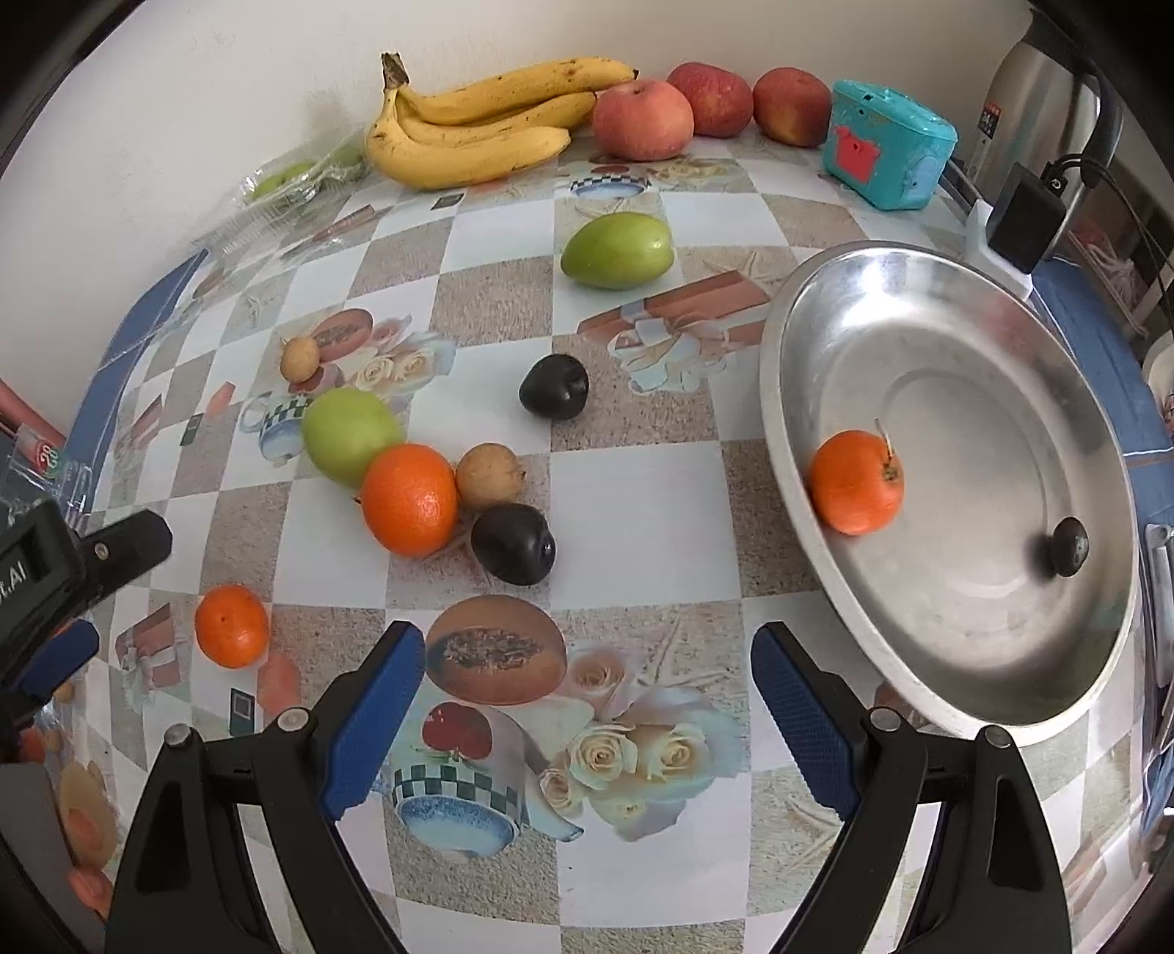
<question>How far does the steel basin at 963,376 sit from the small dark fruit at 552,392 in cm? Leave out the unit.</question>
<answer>20.9</answer>
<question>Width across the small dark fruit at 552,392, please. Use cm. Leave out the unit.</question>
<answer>2.4</answer>
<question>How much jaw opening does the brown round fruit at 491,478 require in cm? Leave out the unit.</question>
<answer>2.3</answer>
